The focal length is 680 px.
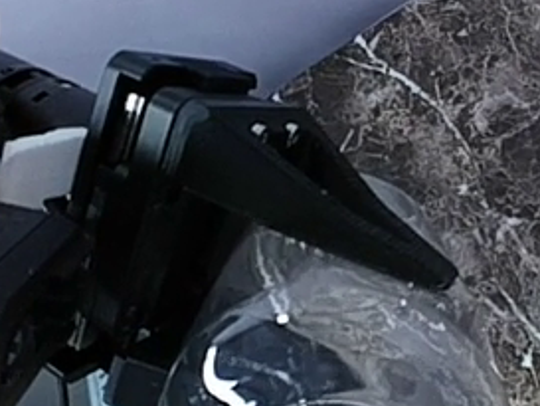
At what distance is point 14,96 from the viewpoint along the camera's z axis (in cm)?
20.7

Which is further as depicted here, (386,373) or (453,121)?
(453,121)

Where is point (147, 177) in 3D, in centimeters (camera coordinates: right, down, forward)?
(-3.1, -0.7, 16.9)

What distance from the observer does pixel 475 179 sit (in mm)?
426

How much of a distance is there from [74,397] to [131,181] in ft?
1.332

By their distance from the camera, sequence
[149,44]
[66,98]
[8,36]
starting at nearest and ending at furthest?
[66,98]
[8,36]
[149,44]

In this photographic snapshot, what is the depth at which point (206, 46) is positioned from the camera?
570 millimetres

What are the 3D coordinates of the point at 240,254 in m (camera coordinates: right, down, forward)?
(-0.008, 0.015, 0.192)

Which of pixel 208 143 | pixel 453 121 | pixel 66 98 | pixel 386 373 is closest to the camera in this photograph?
pixel 386 373

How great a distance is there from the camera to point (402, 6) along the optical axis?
54.3 centimetres

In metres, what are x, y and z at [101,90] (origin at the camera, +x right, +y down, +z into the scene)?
(-0.044, -0.030, 0.173)

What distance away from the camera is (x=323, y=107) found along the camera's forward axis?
0.529 meters

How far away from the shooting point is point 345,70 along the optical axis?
536mm

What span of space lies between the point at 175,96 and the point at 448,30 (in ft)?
1.262

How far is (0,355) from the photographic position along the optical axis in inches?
4.37

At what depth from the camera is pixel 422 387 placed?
12.0 centimetres

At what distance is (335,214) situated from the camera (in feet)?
0.544

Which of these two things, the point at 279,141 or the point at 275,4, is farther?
the point at 275,4

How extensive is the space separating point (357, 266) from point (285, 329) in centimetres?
4.3

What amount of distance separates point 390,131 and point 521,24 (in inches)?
5.05

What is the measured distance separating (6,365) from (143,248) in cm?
6.4

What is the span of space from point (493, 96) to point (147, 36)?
0.921 feet

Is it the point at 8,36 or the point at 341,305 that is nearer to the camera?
the point at 341,305
